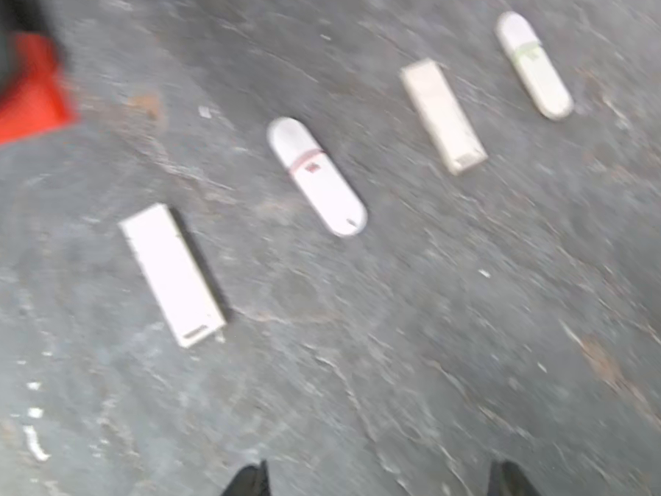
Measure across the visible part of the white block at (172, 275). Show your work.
Actual span ≈ 5.6 cm
Edges: (141, 211), (203, 337)
Apparent span = sqrt((203 - 141)^2 + (337 - 211)^2) = 140 px
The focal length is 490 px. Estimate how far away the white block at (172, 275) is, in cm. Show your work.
Depth = focal length * actual span / apparent span = 490 * 5.6 / 140 = 19.6 cm
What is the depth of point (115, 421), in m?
0.19
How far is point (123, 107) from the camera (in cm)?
22.7
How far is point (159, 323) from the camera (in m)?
0.20
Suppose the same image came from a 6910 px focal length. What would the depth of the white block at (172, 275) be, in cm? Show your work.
Depth = focal length * actual span / apparent span = 6910 * 5.6 / 140 = 276.4 cm
